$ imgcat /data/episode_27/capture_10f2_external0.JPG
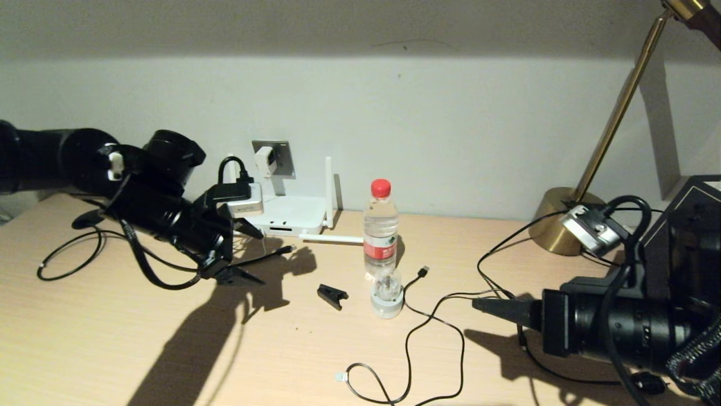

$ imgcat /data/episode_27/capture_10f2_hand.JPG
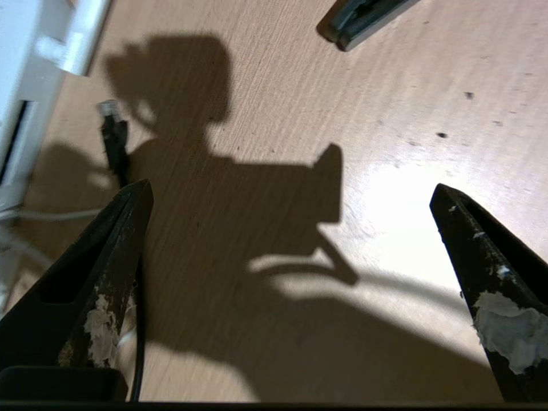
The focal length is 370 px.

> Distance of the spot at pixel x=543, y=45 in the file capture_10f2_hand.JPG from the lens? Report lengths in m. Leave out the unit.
0.205
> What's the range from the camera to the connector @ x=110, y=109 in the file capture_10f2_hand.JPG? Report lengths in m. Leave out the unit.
0.231
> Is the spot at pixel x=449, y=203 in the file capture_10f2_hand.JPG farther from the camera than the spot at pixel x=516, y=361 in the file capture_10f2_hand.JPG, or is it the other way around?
spot at pixel x=449, y=203 in the file capture_10f2_hand.JPG
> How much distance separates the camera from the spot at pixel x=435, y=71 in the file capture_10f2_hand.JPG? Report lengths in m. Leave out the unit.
0.211
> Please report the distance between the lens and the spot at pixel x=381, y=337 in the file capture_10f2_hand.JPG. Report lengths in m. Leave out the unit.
0.229
